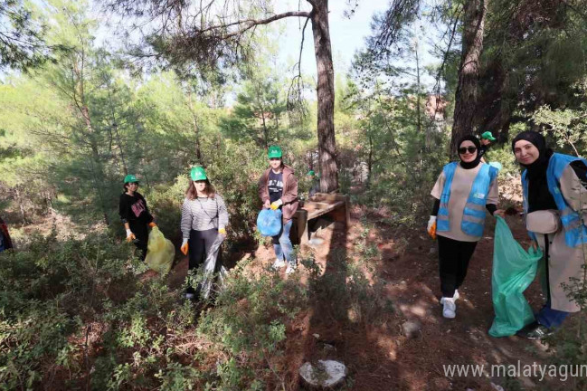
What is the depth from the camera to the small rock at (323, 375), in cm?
202.5
